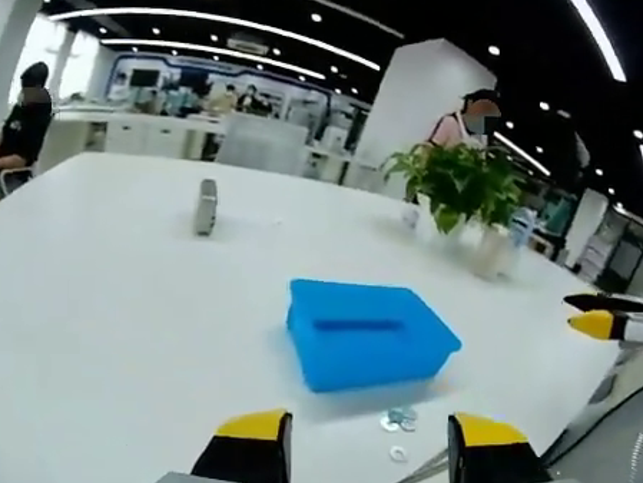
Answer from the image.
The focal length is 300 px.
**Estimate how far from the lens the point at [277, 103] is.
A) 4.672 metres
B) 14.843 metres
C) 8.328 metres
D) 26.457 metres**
A

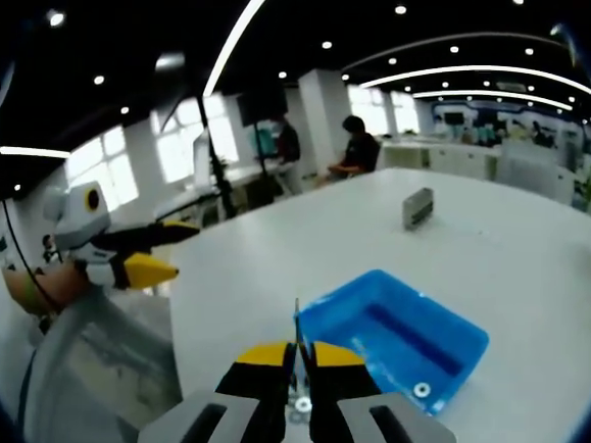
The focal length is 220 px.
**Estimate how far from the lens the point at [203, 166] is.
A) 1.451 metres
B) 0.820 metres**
B

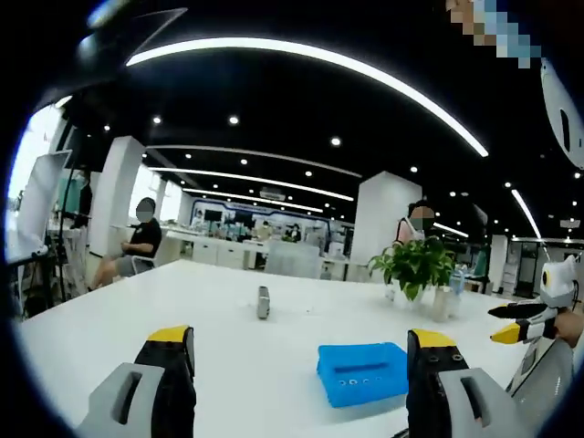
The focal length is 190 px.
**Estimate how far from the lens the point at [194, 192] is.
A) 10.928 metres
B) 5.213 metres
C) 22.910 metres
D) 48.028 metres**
B

